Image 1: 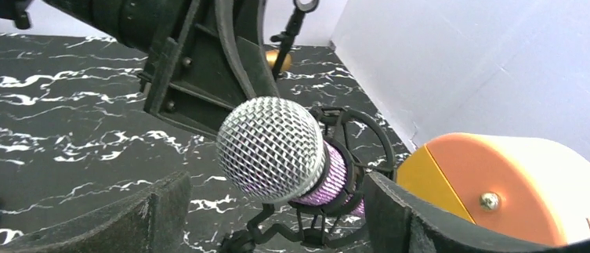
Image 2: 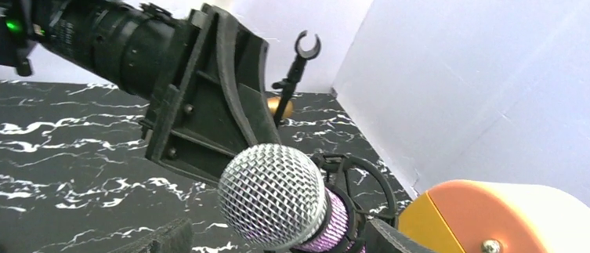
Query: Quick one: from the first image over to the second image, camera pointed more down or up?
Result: up
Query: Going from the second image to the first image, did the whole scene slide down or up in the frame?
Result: up
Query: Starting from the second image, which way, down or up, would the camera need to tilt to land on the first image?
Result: down
